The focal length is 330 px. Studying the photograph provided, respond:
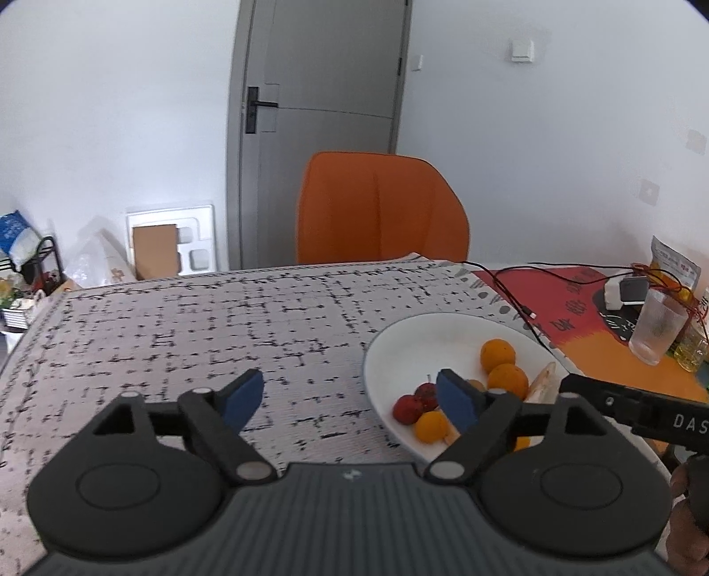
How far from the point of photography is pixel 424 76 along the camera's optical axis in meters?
1.329

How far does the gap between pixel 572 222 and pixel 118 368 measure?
1.051m

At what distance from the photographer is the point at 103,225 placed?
51.56 inches

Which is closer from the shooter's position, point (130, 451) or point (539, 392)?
point (130, 451)

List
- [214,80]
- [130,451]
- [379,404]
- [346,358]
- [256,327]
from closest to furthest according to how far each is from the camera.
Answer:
[130,451] < [379,404] < [346,358] < [256,327] < [214,80]

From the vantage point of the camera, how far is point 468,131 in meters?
1.134

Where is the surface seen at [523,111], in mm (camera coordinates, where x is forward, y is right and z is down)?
(861, 569, -610)

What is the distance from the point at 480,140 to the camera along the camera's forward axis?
108.8cm

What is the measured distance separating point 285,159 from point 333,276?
1260mm

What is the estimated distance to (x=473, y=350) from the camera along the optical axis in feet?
1.080

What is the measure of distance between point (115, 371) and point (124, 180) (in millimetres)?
1480

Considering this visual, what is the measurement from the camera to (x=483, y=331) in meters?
0.335

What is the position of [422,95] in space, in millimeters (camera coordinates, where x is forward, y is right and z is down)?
(1370, 349, -978)

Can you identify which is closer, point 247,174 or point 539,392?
point 539,392

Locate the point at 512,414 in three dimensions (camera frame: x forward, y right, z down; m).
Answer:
(0.080, 0.045, 0.033)

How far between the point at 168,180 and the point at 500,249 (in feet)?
4.922

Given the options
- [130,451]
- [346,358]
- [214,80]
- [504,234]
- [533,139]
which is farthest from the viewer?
[214,80]

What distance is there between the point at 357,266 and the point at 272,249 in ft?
4.222

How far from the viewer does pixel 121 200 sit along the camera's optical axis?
1.300m

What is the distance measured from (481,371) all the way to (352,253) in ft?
1.591

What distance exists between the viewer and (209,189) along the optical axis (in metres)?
1.464

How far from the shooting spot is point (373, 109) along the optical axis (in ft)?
5.017

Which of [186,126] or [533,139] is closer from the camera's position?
[533,139]
